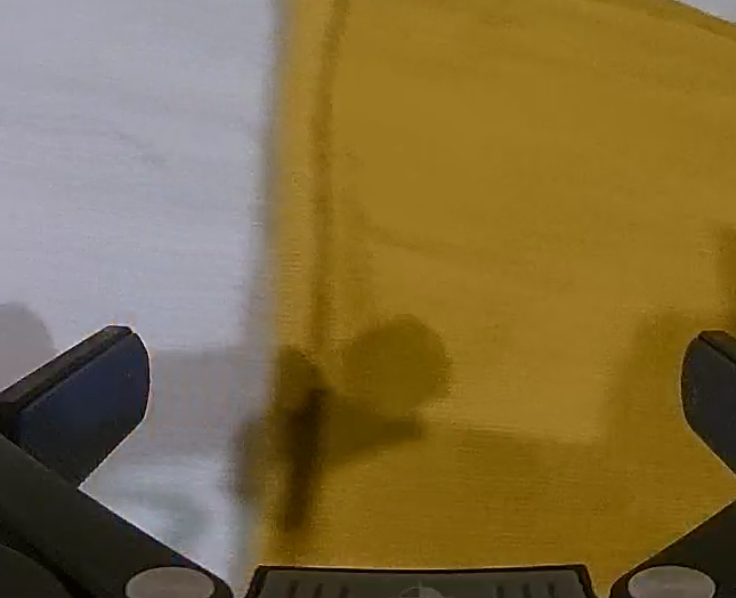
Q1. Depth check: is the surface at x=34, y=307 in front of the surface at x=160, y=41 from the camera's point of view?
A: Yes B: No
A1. A: Yes

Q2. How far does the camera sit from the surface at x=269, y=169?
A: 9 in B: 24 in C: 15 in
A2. A: 9 in

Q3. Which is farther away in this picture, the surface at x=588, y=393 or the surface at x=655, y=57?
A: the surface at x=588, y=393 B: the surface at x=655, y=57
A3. B: the surface at x=655, y=57

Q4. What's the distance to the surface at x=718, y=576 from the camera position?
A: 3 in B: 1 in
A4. A: 3 in

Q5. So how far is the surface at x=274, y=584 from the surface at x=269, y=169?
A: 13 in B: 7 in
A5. B: 7 in

